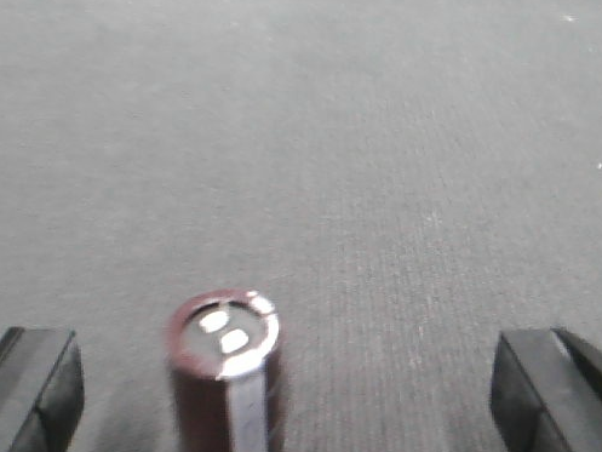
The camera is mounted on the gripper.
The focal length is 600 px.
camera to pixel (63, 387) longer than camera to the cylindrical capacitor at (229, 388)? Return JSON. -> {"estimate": false}
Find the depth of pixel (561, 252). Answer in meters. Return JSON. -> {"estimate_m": 0.256}
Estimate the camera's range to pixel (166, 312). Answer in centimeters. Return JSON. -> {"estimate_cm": 20.9}
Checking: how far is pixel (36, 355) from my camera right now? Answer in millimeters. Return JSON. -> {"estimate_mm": 96}
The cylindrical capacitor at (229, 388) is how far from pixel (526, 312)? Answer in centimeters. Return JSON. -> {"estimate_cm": 13.2}
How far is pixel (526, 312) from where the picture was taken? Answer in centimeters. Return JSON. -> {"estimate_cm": 22.5}
